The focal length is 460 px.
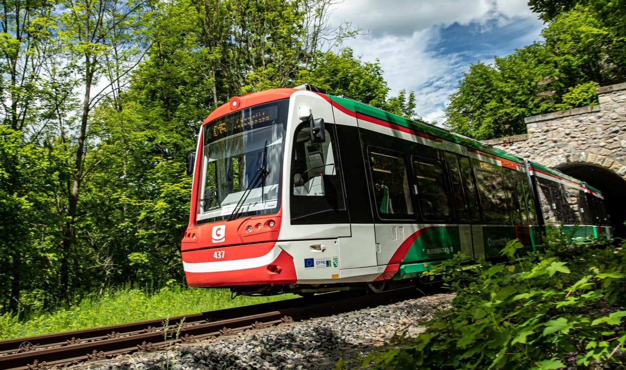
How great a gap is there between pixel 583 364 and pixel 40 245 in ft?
47.2

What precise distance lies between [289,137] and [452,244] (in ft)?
15.3

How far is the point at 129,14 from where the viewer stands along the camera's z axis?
1716cm

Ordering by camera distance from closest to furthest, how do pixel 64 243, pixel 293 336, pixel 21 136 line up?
pixel 293 336, pixel 21 136, pixel 64 243

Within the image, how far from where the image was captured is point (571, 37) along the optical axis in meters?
39.3

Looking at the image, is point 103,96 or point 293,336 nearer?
point 293,336

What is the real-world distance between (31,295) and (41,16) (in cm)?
931

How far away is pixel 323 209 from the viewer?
674cm

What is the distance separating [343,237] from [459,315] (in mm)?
4267

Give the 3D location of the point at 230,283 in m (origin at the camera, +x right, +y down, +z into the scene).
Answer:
(-1.17, 1.40, 6.62)

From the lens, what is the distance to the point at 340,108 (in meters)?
7.43

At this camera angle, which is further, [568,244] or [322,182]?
[322,182]

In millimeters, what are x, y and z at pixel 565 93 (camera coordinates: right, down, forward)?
(21036, -7592, 38613)

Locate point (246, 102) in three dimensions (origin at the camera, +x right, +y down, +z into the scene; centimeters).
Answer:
(-108, -133, 751)

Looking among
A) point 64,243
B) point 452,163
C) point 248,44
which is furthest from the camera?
point 248,44

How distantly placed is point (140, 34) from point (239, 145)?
12.3 m

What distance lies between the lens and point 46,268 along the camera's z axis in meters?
13.7

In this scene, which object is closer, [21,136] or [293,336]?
[293,336]

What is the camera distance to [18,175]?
12815 mm

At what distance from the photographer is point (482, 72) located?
1646 inches

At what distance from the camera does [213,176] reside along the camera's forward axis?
756 cm

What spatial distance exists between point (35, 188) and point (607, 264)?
14.0 m

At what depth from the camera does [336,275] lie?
6663mm
